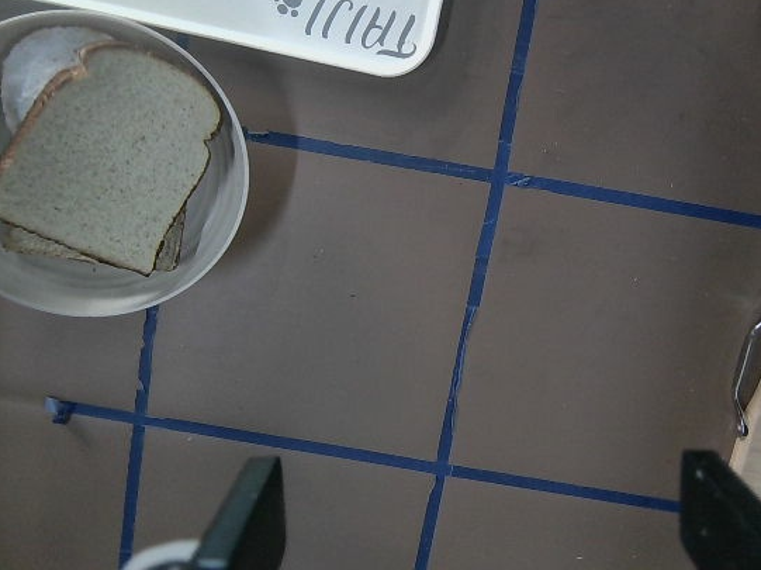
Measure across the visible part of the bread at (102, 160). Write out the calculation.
Actual size ≈ 13.4 cm
Edge pixels: (59, 243), (156, 58)
Apparent size = √((156 - 59)² + (243 - 58)²) = 209 px
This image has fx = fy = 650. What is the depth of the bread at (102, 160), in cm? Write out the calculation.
Depth = focal length × actual size / apparent size = 650 × 13.4 / 209 = 41.7 cm
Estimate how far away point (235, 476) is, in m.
0.526
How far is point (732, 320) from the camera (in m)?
0.502
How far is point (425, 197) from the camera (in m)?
0.489
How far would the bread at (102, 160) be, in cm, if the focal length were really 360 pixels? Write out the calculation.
Depth = focal length × actual size / apparent size = 360 × 13.4 / 209 = 23.1 cm
